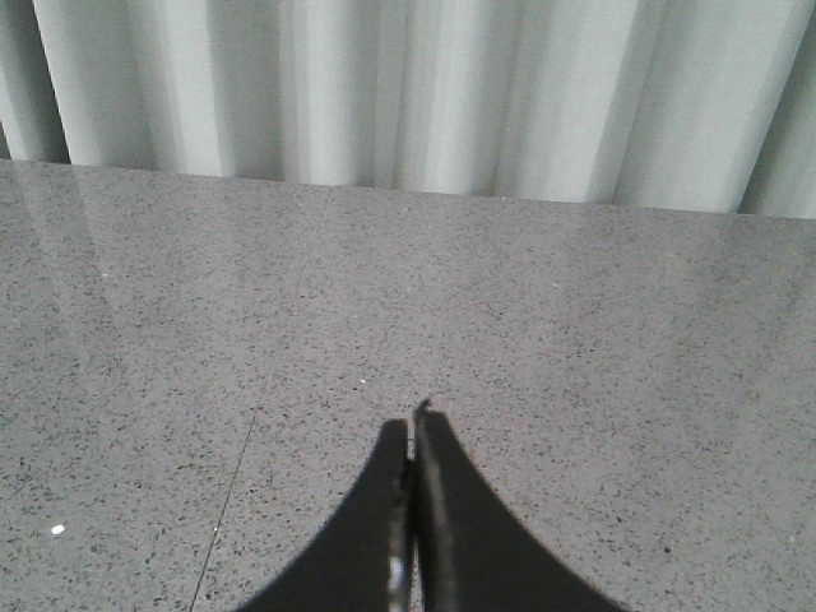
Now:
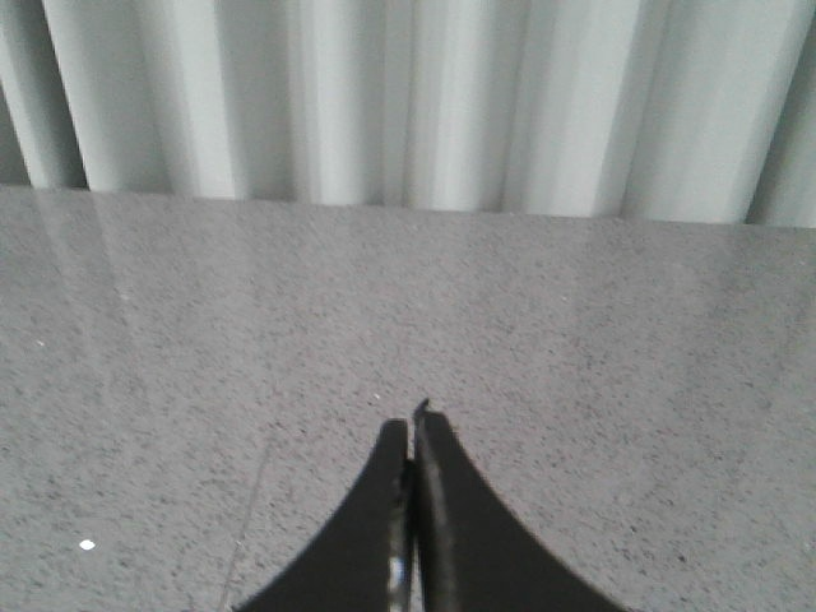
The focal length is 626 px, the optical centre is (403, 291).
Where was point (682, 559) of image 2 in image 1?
[668, 551]
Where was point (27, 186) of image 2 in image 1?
[6, 158]
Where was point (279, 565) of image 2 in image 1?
[257, 553]
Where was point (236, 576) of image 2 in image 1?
[213, 564]
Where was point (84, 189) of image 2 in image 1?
[65, 163]
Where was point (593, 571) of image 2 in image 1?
[578, 563]
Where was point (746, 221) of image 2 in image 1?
[740, 210]
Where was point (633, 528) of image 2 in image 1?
[618, 519]
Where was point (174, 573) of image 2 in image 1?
[147, 559]
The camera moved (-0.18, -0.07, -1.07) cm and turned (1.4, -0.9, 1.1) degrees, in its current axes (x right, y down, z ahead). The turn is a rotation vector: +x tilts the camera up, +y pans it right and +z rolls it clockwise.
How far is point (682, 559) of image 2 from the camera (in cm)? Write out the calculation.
Same point in image 1: (668, 551)
Lens distortion: small
With the camera's turn undone = (668, 551) rotated by (-1.4, 0.9, -1.1) degrees = (688, 566)
Disparity in y = 566 - 559 = 7 px, too small to triangulate
Depth by eye: about 33.9 cm
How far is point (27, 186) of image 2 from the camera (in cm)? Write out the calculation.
Same point in image 1: (6, 158)
Lens distortion: small
With the camera's turn undone = (6, 158) rotated by (-1.4, 0.9, -1.1) degrees = (19, 183)
Disparity in x = 19 - 27 = -8 px, too small to triangulate
Depth by eye: about 71.3 cm
